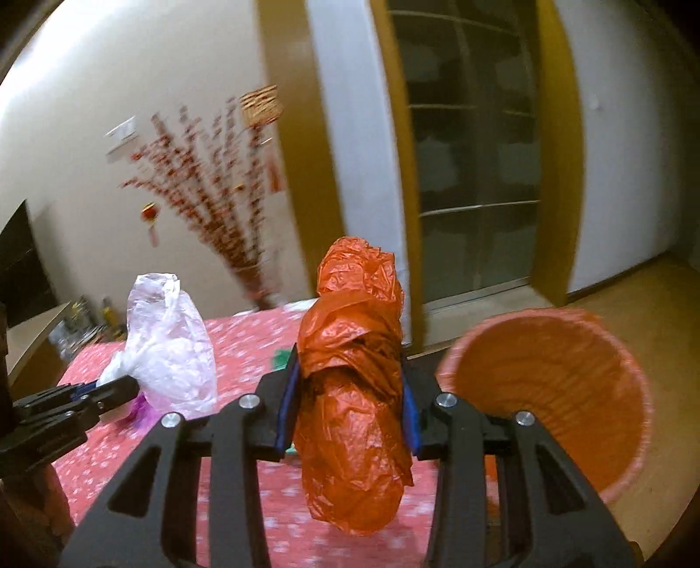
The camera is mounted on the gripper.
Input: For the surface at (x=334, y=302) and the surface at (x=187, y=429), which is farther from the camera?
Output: the surface at (x=334, y=302)
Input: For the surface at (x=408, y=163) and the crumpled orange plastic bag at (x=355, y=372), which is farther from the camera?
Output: the surface at (x=408, y=163)
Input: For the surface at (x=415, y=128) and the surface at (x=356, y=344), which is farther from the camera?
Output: the surface at (x=415, y=128)
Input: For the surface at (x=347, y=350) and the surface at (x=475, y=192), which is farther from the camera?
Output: the surface at (x=475, y=192)
